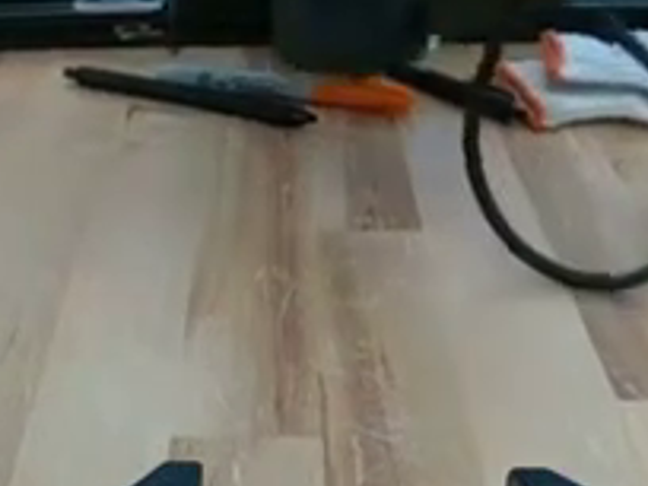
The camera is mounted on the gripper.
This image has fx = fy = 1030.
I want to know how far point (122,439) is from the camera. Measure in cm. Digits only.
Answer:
29
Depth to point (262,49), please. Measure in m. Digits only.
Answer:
0.59
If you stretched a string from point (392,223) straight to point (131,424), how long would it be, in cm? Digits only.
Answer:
15
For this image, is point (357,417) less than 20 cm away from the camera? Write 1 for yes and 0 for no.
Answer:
0
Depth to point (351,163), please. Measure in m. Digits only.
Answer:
0.46
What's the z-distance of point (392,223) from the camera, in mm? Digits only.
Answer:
411
